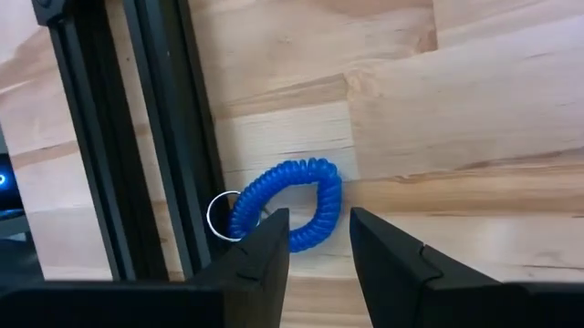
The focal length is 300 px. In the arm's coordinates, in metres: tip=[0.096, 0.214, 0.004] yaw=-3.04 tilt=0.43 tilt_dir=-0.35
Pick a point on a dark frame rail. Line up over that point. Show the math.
Dark frame rail: pixel (173, 137)
Spot straight below the gripper: (331, 208)
Error right in the picture ≈ -0.069 m
Error up in the picture ≈ 0.028 m
Picture right, in the arm's axes = (cos(yaw), sin(yaw)) = (cos(-3.04), sin(-3.04)) = (-0.995, -0.101)
Picture up, in the arm's axes = (-sin(yaw), cos(yaw)) = (0.101, -0.995)
Move = error right · picture right + error up · picture up = -0.069 · (-0.995, -0.101) + 0.028 · (0.101, -0.995) = (0.071, -0.021) m
Target = tip + move = (0.096, 0.214) + (0.071, -0.021) = (0.167, 0.193) m
Length of the move = √(0.071² + (-0.021)²) = 0.074 m
Lined up to begin with (within 0.02 m)? 0.074 ≥ 0.02, so no
